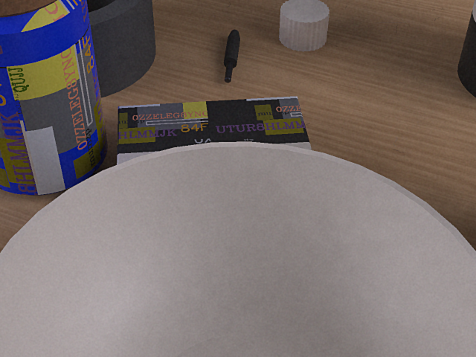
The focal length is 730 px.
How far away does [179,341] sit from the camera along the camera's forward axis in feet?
0.97

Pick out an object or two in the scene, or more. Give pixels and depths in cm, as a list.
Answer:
- cap (303, 24): 44.6 cm

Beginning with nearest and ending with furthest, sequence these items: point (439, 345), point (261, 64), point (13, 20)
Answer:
point (439, 345) < point (13, 20) < point (261, 64)

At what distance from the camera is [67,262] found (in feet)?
0.92

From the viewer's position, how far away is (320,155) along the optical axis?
29.1cm

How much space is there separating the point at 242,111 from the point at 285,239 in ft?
0.28

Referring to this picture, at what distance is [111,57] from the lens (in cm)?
40.9

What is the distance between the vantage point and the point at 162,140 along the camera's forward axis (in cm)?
35.1

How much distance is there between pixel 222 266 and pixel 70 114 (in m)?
0.10

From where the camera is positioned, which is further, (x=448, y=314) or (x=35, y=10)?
(x=35, y=10)

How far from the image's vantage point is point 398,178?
1.229ft

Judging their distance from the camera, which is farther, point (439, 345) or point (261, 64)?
point (261, 64)

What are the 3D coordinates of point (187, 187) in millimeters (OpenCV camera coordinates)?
(-21, 4, 302)

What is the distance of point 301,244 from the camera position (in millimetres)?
307

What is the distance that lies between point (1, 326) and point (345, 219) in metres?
0.14

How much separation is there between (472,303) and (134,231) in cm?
13.3

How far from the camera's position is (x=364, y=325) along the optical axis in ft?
0.95

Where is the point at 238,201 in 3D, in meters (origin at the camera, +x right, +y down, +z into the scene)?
(0.000, 0.010, 0.308)
